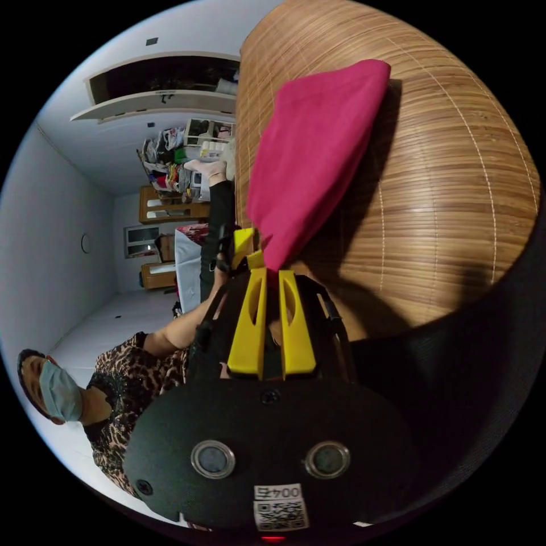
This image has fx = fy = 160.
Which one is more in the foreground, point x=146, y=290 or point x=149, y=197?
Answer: point x=149, y=197
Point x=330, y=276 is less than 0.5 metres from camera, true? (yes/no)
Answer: yes
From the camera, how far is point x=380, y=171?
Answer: 0.147 metres
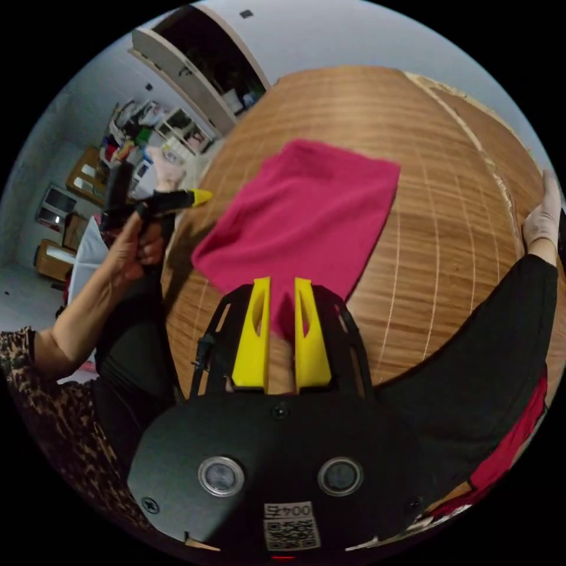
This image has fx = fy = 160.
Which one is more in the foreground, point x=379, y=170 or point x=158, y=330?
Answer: point x=379, y=170
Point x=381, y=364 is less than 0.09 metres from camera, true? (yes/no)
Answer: no
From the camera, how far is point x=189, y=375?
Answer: 0.336 metres
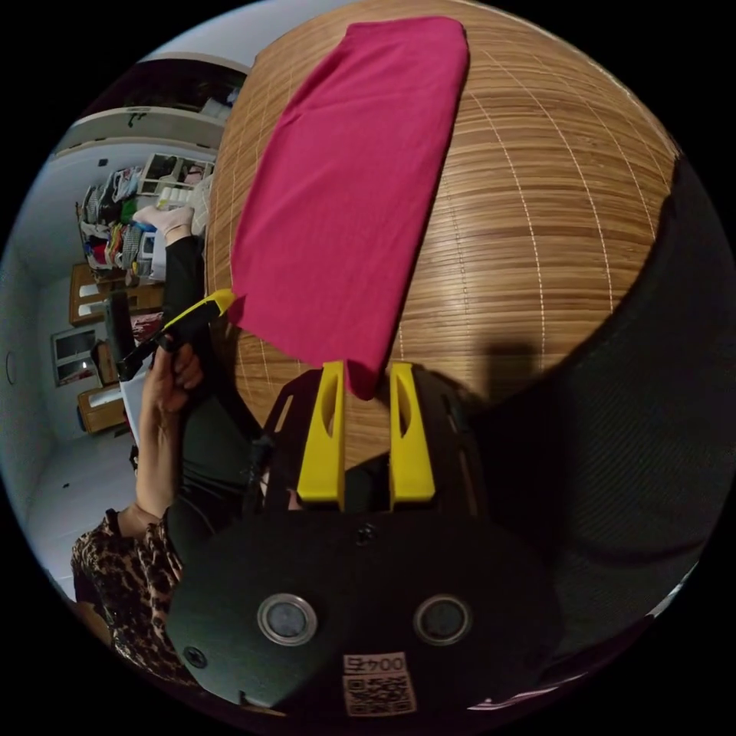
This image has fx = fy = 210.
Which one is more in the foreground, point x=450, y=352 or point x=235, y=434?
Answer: point x=450, y=352
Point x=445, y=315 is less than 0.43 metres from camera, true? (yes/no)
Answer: yes
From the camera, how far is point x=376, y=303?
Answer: 0.206 metres
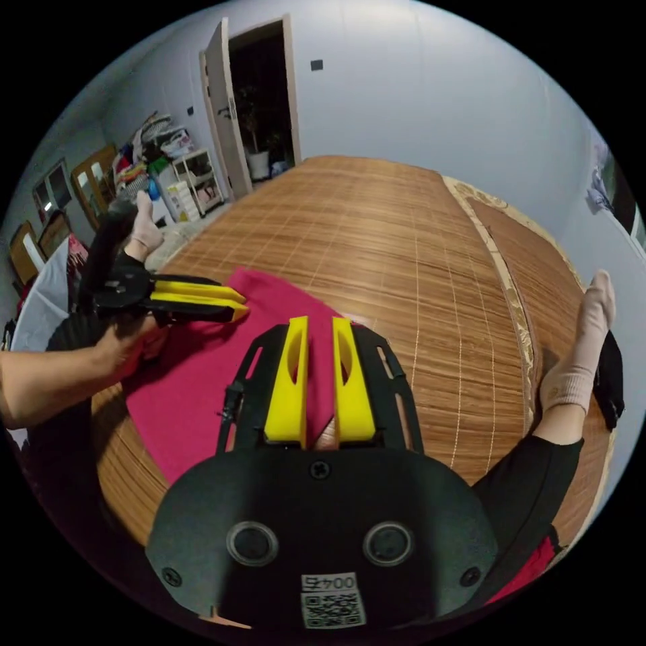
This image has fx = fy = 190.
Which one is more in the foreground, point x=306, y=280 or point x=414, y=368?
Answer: point x=414, y=368
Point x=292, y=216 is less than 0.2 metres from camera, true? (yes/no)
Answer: no
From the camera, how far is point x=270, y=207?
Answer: 0.541 metres
